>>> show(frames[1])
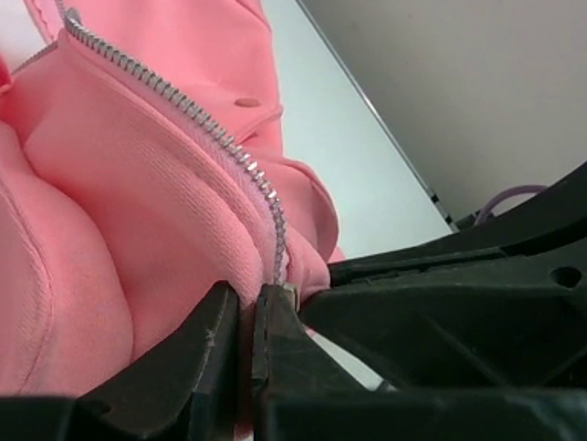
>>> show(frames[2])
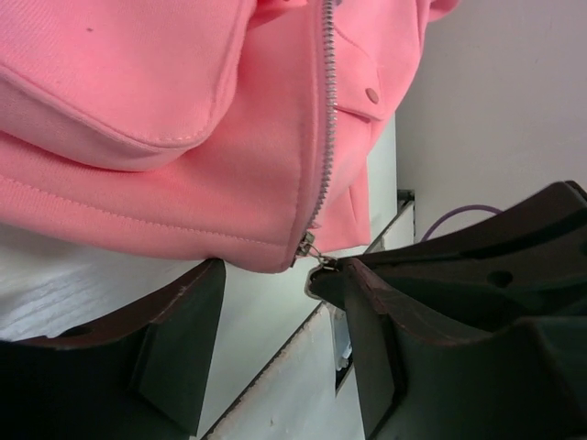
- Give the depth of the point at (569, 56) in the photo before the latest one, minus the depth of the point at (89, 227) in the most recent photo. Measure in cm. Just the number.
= 51.4
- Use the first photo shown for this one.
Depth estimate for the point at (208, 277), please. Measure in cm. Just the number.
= 14.9
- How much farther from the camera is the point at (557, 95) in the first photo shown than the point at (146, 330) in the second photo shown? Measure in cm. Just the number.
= 57.0
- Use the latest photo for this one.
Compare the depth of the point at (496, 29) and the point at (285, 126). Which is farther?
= point at (496, 29)
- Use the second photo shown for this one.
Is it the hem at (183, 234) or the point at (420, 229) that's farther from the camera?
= point at (420, 229)
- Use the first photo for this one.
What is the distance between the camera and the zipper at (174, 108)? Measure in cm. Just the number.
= 14.8
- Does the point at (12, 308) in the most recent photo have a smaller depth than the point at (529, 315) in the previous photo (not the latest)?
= yes
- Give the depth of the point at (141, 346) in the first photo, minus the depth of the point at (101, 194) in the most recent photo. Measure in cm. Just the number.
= 5.0
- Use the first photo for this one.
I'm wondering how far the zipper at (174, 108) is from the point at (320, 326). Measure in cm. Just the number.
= 8.0
